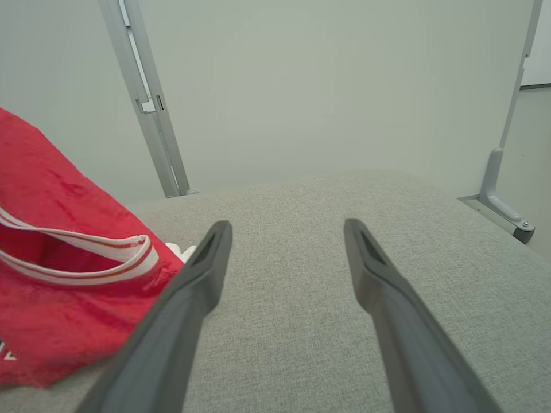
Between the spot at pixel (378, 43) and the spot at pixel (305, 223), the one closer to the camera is the spot at pixel (305, 223).
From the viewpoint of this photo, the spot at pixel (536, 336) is 8 inches away.
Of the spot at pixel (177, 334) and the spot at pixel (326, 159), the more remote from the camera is the spot at pixel (326, 159).
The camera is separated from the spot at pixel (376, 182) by 18 inches.
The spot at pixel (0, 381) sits 8 inches from the camera.
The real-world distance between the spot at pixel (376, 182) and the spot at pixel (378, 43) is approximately 17 inches.
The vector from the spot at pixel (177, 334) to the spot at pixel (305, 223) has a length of 12 inches.
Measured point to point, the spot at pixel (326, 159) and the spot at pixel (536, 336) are 26 inches apart.
